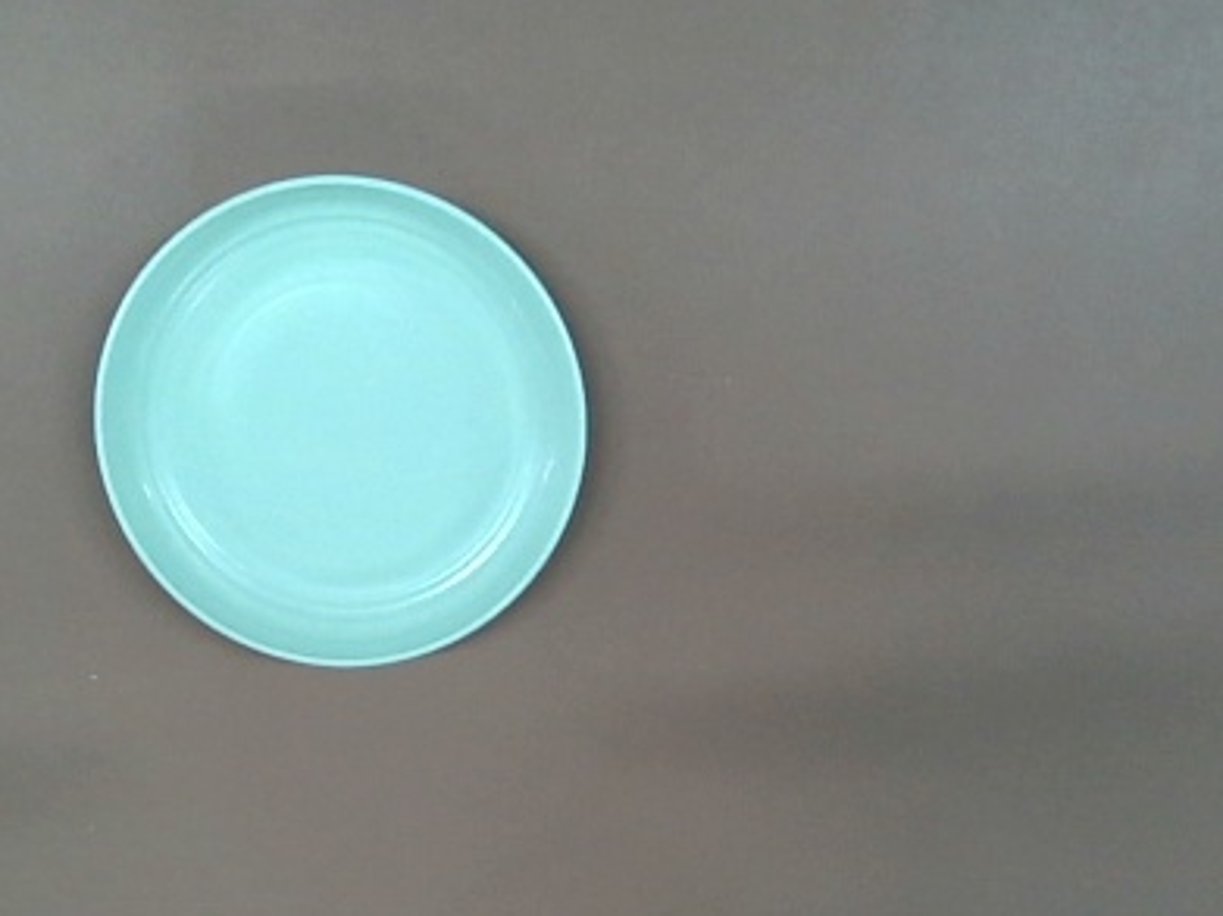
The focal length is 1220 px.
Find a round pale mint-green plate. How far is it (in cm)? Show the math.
Location: (342, 386)
Edge pixels: (165, 246), (515, 596)
Size in pixels = √((515 − 165)² + (596 − 246)²) = 495 px
Actual size ≈ 19.7 cm
Distance = focal length × actual size ÷ size in pixels = 1220 × 19.7 ÷ 495 = 48.6 cm
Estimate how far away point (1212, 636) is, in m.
0.547
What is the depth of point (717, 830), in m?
0.571
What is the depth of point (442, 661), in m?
0.545
